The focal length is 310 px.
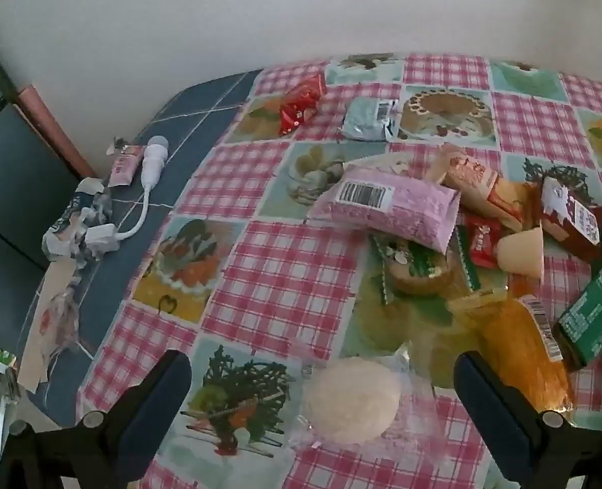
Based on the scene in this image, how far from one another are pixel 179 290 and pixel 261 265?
0.092 meters

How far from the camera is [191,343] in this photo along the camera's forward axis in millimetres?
253

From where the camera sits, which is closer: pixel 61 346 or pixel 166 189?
pixel 61 346

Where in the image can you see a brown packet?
(572, 216)

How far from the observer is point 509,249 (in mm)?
185

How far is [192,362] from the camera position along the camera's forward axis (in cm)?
24.1

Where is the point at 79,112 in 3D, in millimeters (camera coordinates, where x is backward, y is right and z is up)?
(-897, -858, 520)

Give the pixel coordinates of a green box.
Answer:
(593, 321)

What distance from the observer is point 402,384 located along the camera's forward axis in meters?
0.184

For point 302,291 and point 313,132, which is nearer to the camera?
point 302,291

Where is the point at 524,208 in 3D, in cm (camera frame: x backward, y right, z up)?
(-20.0, 17.5, 3.2)

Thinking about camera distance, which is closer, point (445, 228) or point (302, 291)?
point (445, 228)

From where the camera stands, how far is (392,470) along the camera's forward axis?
15.0cm

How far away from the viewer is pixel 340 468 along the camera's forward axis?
6.32 inches

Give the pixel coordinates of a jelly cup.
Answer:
(522, 249)

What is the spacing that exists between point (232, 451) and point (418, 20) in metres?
0.588

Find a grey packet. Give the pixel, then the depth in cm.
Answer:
(366, 117), 31.5 cm

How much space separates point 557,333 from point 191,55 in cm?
78.4

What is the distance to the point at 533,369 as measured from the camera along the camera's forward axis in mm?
124

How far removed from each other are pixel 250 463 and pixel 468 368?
6.83 inches

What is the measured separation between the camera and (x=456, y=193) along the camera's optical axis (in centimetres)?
21.7

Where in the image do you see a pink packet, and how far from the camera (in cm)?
(390, 207), 20.4 cm

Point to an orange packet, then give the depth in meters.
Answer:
(527, 351), 0.132 meters
